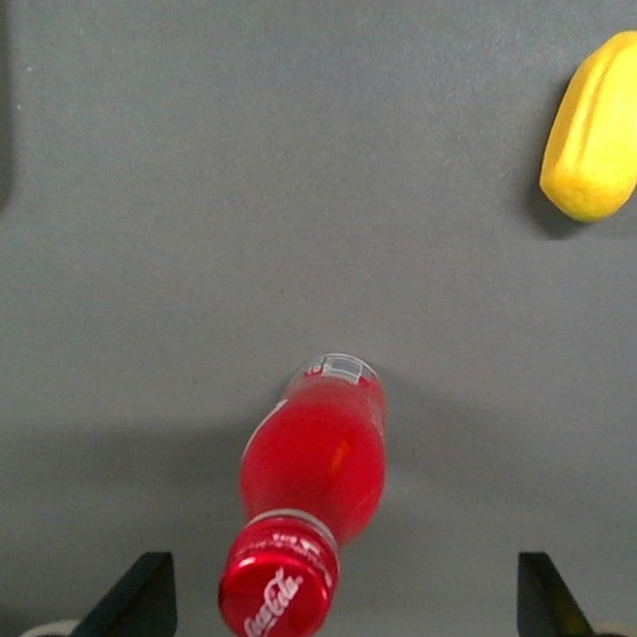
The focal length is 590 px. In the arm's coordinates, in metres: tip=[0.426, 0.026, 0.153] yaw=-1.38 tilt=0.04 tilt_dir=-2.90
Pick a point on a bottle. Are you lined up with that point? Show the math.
Bottle: pixel (310, 481)
Where the gripper would land: (340, 563)
Offset right in the picture ~ -0.009 m
Offset up in the picture ~ 0.017 m
Picture right, in the arm's axes = (cos(yaw), sin(yaw)) = (cos(-1.38), sin(-1.38)) = (0.190, -0.982)
Picture up, in the arm's axes = (-sin(yaw), cos(yaw)) = (0.982, 0.190)
Move = offset right * picture right + offset up * picture up = -0.009 * (0.190, -0.982) + 0.017 * (0.982, 0.190) = (0.015, 0.012) m
Target = tip + move = (0.426, 0.026) + (0.015, 0.012) = (0.441, 0.038) m
Length of the move = sqrt(0.015**2 + 0.012**2) = 0.019 m
Lined up (within 0.02 m)? 0.019 < 0.02, so yes
